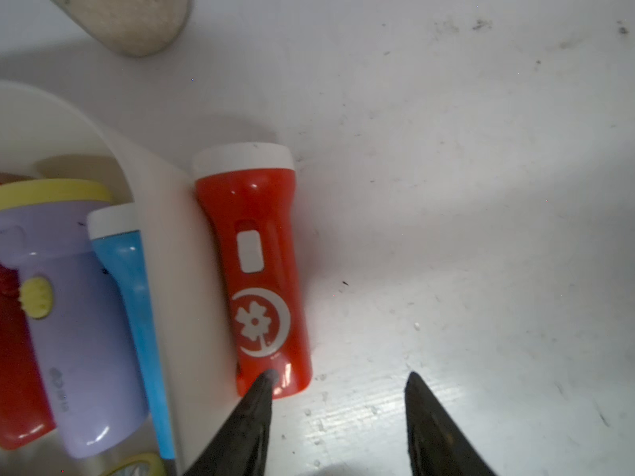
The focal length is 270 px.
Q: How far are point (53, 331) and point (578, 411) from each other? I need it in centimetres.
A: I'd say 27.8 centimetres.
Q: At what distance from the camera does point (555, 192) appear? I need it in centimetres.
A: It's about 14.8 centimetres away.
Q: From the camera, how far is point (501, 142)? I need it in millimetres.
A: It's roughly 151 millimetres from the lens.
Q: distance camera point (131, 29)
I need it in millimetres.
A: Approximately 147 millimetres.
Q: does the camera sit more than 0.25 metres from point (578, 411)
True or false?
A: false
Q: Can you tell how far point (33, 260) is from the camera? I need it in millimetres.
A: I'd estimate 126 millimetres.
